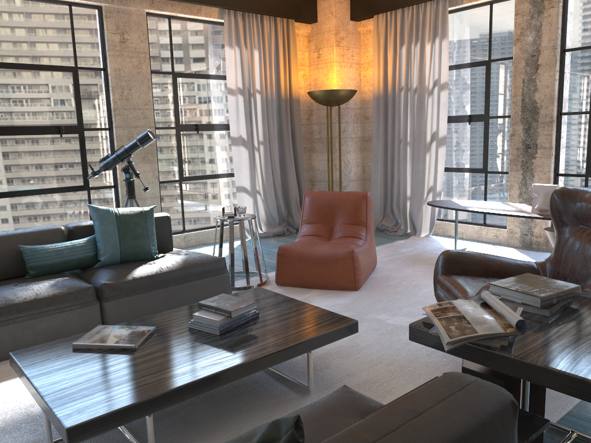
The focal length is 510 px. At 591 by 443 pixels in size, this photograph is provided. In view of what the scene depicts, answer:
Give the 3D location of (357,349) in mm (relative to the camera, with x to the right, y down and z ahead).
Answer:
(377, 780, 3109)

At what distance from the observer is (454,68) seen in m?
6.10

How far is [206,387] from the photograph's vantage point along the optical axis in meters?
2.16

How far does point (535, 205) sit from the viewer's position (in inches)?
184

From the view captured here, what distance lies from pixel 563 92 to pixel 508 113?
61 cm

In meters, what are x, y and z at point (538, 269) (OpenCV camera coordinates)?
(1.50, 0.29, 3.15)

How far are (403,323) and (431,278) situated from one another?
3.80 ft

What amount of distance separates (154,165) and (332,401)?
4589 millimetres

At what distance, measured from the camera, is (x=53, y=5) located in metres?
5.06

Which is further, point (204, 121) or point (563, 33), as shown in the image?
point (204, 121)

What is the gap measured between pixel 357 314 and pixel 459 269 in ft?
2.84

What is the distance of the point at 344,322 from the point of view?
8.93ft

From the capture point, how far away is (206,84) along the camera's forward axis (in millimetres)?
6255

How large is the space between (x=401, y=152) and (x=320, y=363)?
160 inches

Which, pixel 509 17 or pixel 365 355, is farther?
pixel 509 17

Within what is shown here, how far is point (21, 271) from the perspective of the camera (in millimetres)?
3661

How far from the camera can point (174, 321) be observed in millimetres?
2813

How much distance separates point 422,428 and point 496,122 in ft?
17.6

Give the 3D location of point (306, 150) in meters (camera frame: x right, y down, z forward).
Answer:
(0.15, -1.01, 7.32)

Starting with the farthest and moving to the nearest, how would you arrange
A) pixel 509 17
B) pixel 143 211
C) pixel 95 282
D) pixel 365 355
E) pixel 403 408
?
pixel 509 17 > pixel 143 211 > pixel 95 282 > pixel 365 355 > pixel 403 408

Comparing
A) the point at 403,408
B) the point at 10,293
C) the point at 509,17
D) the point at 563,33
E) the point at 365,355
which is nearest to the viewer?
the point at 403,408

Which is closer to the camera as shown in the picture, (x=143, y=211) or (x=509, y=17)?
(x=143, y=211)

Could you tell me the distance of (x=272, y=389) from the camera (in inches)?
105
